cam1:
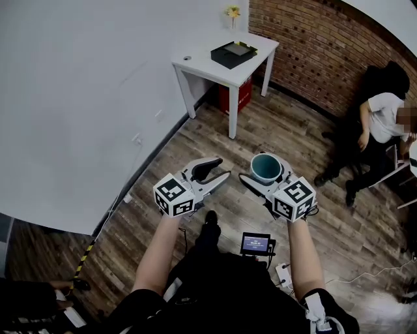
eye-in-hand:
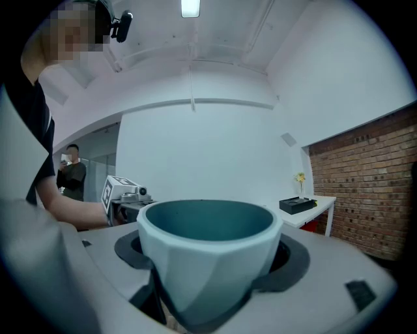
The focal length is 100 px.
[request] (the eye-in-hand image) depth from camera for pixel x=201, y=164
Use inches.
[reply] 41.0 in
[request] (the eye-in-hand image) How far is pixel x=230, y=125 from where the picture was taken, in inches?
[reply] 44.6 in
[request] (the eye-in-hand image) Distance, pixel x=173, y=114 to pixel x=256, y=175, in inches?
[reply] 48.8 in
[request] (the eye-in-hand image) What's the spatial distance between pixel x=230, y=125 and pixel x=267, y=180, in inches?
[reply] 32.2 in
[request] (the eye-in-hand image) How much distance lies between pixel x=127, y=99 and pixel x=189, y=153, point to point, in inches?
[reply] 50.0 in
